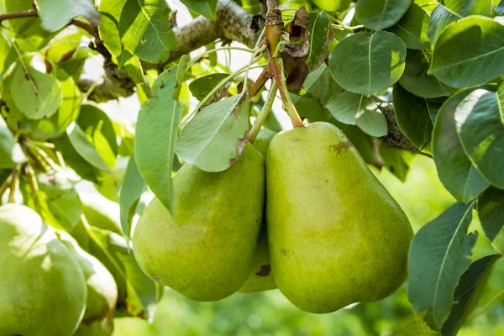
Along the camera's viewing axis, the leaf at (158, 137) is 49 centimeters out.
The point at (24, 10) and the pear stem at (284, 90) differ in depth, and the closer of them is the pear stem at (284, 90).
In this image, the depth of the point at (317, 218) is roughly 51 centimeters.
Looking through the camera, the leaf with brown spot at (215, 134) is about 51 centimeters away.
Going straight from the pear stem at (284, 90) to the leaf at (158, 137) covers 9 centimeters.
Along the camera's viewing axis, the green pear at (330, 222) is 51 centimeters out.
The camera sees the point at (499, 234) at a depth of 47 centimeters.
